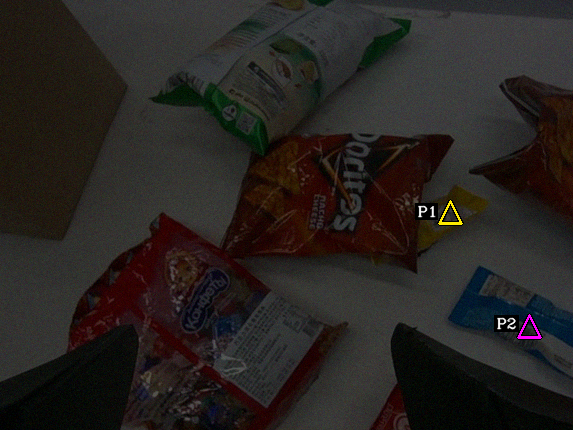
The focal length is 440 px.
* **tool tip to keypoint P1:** 0.325 meters
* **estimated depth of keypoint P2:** 0.369 meters
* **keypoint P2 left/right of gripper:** right
